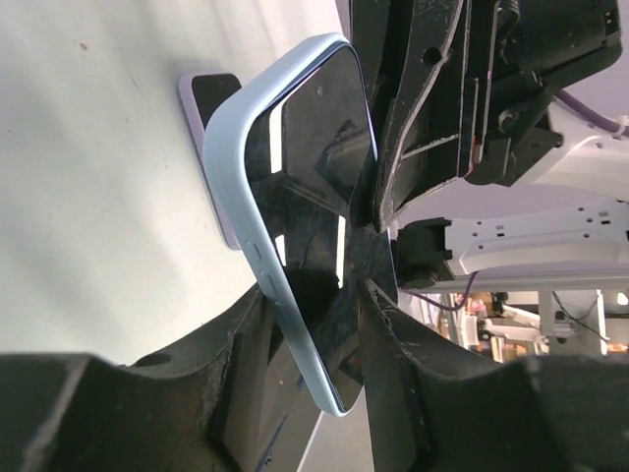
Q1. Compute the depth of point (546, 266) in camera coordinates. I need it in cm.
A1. About 73.7 centimeters.

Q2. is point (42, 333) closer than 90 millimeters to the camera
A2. No.

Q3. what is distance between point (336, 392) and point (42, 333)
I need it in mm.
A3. About 153 millimeters.

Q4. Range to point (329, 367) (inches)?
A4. About 5.8 inches.

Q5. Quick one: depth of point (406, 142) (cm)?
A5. About 17.2 centimeters.

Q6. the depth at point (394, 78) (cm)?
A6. About 17.3 centimeters.

